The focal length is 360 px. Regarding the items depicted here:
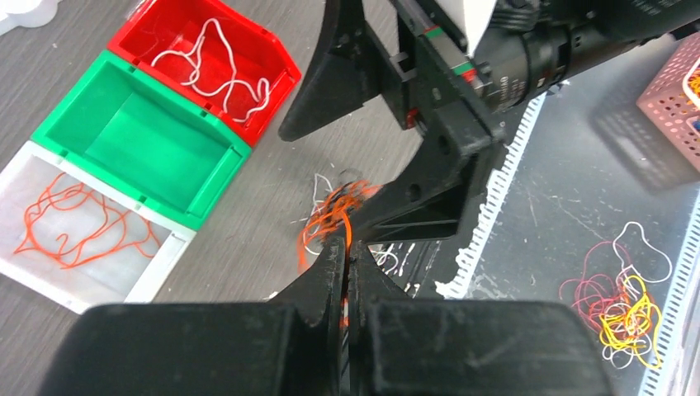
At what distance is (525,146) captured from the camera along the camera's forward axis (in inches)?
22.16

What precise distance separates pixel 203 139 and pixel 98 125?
0.393 feet

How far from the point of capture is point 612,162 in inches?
23.35

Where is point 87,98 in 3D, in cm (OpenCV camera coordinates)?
(-28.4, -11.0, 38.2)

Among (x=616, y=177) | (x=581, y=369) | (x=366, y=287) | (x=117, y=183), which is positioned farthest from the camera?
(x=616, y=177)

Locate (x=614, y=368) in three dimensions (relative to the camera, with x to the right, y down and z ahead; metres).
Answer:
(0.412, 0.262, 0.549)

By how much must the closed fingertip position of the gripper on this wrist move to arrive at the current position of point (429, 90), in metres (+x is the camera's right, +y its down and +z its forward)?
(0.038, -0.067, 0.011)

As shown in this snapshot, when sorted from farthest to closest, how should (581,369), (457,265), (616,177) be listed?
(616,177)
(457,265)
(581,369)

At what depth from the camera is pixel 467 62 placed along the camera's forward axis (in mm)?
140

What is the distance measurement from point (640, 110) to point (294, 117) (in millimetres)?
669

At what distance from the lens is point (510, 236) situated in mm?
540

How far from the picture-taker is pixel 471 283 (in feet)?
1.701

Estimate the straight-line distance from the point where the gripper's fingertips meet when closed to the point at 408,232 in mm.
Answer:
71

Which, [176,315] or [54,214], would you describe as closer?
[176,315]

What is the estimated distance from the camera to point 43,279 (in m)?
0.348

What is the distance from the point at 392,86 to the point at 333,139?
0.954 feet

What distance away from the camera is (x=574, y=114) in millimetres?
589

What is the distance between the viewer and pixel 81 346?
0.032m

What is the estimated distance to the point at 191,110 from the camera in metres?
0.392

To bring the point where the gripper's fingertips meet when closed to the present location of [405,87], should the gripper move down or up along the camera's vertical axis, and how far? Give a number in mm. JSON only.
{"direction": "up", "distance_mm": 81}

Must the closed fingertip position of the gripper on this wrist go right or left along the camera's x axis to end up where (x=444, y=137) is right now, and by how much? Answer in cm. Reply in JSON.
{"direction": "right", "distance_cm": 3.9}

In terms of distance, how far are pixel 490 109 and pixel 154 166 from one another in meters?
0.413

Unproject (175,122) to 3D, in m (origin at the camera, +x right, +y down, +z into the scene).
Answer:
(-0.225, -0.100, 0.457)

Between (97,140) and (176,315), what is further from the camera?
(97,140)

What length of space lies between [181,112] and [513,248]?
1.627 feet

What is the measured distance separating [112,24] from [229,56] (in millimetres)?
161

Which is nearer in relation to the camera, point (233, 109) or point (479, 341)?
point (479, 341)
